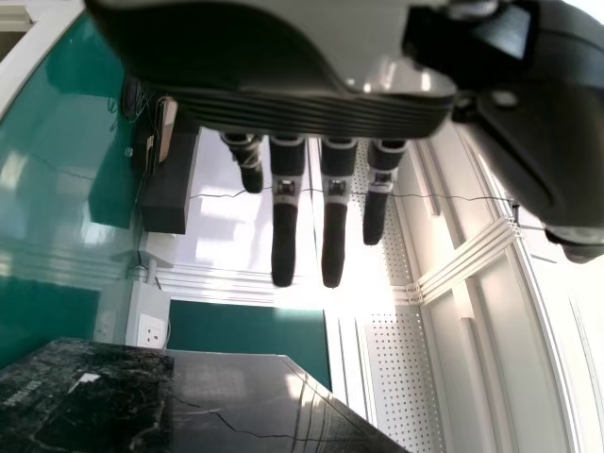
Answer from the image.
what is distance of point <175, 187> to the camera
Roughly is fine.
roughly 88 cm
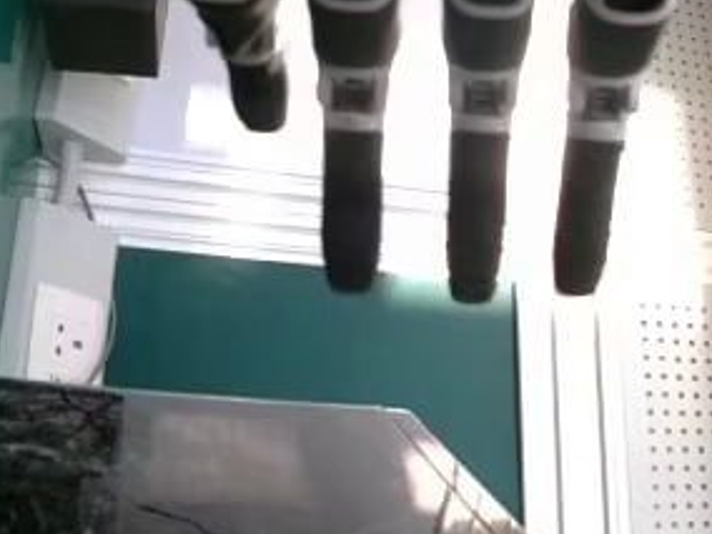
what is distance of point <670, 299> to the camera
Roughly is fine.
roughly 116 cm
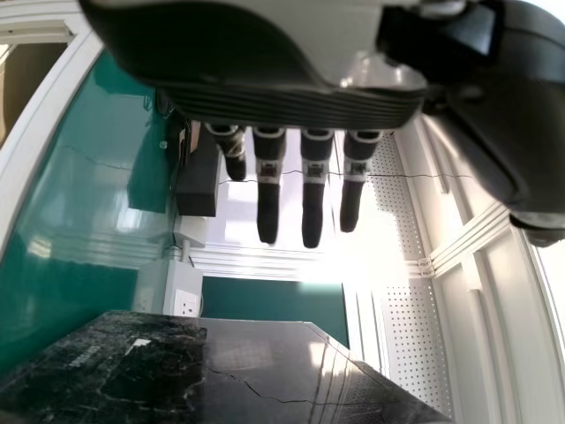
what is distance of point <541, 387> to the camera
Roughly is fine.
roughly 69 cm
